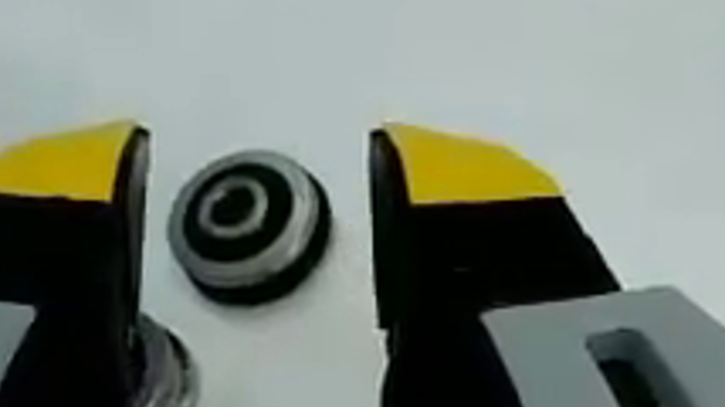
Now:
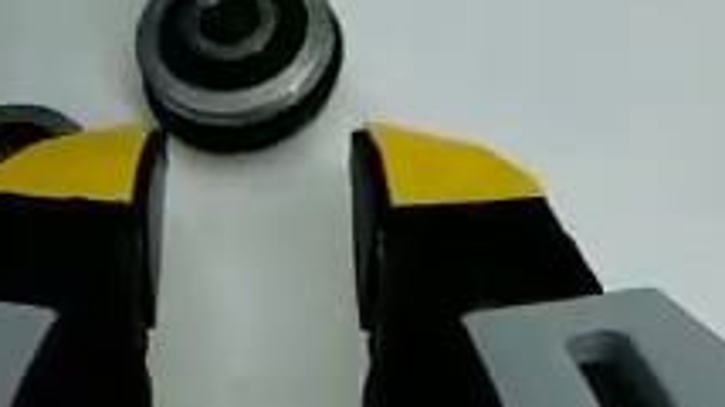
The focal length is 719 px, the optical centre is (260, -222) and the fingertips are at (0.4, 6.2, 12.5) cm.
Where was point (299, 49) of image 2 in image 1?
[290, 217]
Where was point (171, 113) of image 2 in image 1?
[205, 285]
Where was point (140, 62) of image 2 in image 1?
[174, 253]
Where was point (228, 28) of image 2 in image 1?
[234, 213]
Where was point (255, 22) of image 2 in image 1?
[252, 204]
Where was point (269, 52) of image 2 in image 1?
[267, 225]
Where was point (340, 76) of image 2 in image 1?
[332, 229]
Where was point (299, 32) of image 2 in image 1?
[287, 204]
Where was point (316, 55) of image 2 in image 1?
[306, 218]
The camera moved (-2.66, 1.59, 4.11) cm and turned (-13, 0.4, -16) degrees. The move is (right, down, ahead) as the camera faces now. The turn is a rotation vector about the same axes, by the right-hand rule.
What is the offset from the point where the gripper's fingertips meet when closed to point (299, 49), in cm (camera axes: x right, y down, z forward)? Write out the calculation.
Same point in image 1: (290, 217)
Lens distortion: too large to triangulate
Depth by eye ≈ 13.4 cm
Right of the camera ≈ 0.8 cm
Down from the camera ≈ 5.3 cm
Offset = (right, down, depth) - fingertips = (0.8, 5.3, 13.4) - (0.4, 6.2, 12.5) = (0.4, -0.9, 0.9) cm
If I closed now, would that point be between the fingertips? maybe
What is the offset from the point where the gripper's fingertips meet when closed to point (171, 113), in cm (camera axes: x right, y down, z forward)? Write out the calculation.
Same point in image 1: (205, 285)
Lens distortion: too large to triangulate
Depth by eye ≈ 13.1 cm
Right of the camera ≈ -1.8 cm
Down from the camera ≈ 6.6 cm
Offset = (right, down, depth) - fingertips = (-1.8, 6.6, 13.1) - (0.4, 6.2, 12.5) = (-2.2, 0.4, 0.6) cm
If I closed now, would that point be between the fingertips? maybe
